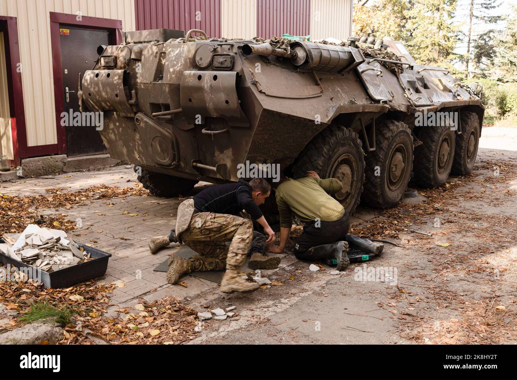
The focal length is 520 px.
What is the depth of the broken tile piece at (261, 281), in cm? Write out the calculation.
Endpoints: (253, 278), (271, 282)
True span ≈ 18.3 cm
Span in the image = √((271 - 253)² + (282 - 278)²) = 18 px
Depth = focal length × true span / span in the image = 520 × 18.3 / 18 = 528.7 cm
